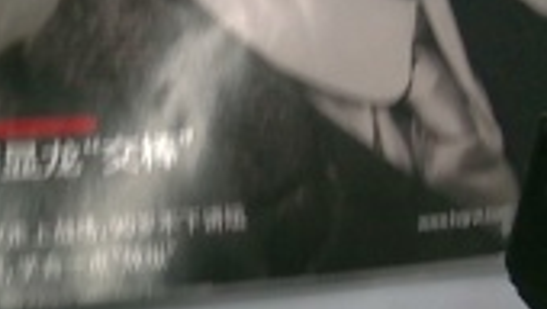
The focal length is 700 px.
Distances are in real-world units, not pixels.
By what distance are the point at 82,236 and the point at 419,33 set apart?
97 mm

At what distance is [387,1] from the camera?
0.603ft

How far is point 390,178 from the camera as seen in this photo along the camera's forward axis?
0.163 metres

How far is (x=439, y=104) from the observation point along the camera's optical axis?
17.5 centimetres

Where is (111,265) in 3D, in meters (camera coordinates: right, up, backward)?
(-0.034, -0.023, -0.142)

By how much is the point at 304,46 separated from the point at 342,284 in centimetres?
5.8

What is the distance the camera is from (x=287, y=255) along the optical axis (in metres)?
0.151

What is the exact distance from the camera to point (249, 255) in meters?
0.149

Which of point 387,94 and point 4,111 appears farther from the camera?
point 387,94

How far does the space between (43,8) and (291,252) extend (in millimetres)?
82

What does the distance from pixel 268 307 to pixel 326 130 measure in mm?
43

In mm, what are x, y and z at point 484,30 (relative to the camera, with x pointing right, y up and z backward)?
(50, 31, -187)

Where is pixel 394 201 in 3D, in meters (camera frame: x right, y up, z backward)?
(0.025, -0.010, -0.161)

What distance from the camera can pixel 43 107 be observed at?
0.500ft

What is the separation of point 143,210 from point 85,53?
0.135 ft

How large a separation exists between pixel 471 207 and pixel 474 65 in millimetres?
37

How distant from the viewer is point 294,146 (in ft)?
0.530

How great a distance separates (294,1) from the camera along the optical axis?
0.178 m

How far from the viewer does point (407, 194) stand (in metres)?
0.162
